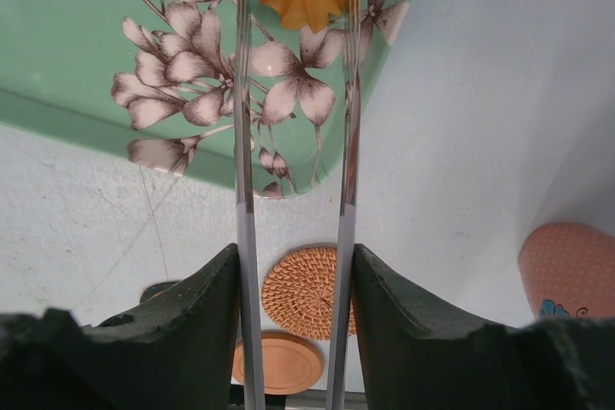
Which direction and how far sideways to align the fingertips with the pinkish cup @ (581,265)?
A) 163 mm left
B) 163 mm right
=> B
How far ahead along the tool axis is the pinkish cup @ (581,265) from the TCP?
A) 116 mm
B) 25 mm
C) 252 mm
D) 53 mm
=> B
